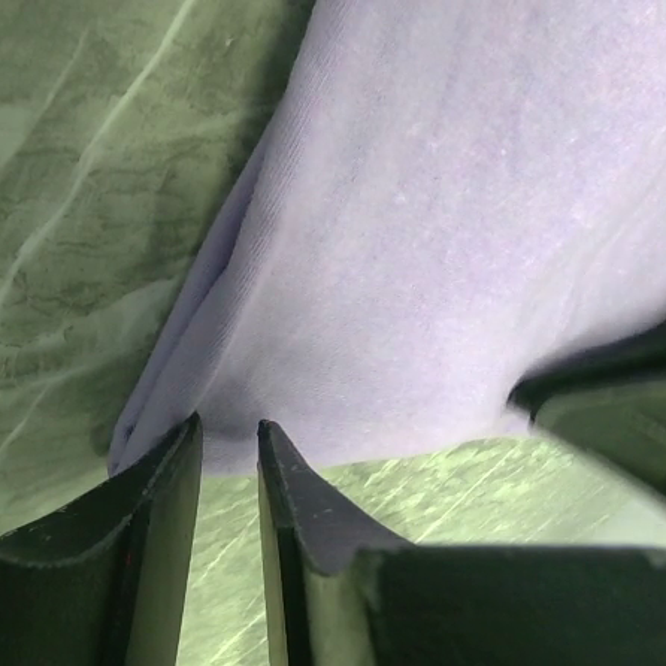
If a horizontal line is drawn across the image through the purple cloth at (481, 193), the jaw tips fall below it.
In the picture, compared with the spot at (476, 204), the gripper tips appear lower.
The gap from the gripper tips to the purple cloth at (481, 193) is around 9 centimetres.
